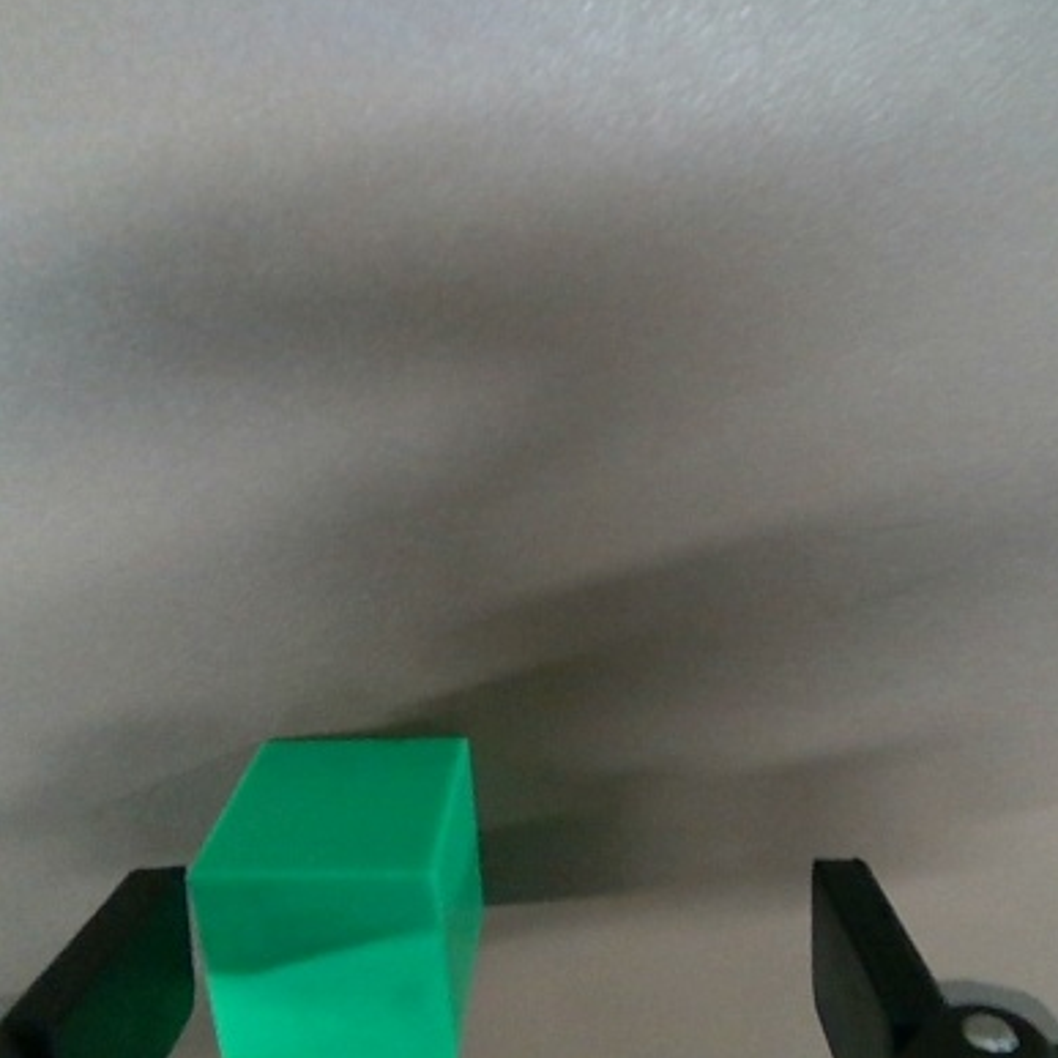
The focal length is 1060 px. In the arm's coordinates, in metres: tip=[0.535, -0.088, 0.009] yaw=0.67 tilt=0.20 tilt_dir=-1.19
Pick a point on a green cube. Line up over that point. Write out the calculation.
Green cube: at (337, 867)
Going straight down, the gripper lands at: (513, 819)
Offset right in the image ≈ -0.020 m
Offset up in the image ≈ 0.017 m (as if seen from straight overhead; perspective puts the point's pixel below the landing spot)
Image right, in the arm's axes = (cos(yaw), sin(yaw)) = (cos(0.67), sin(0.67)) = (0.784, 0.621)
Image up, in the arm's axes = (-sin(yaw), cos(yaw)) = (-0.621, 0.784)
Move = offset right × image right + offset up × image up = -0.020 × (0.784, 0.621) + 0.017 × (-0.621, 0.784) = (-0.026, 0.001) m
Target = tip + move = (0.535, -0.088) + (-0.026, 0.001) = (0.509, -0.087) m
Distance to move = √((-0.026)² + 0.001²) = 0.026 m
Lined up before the move (within 0.02 m)? 0.026 ≥ 0.02, so no
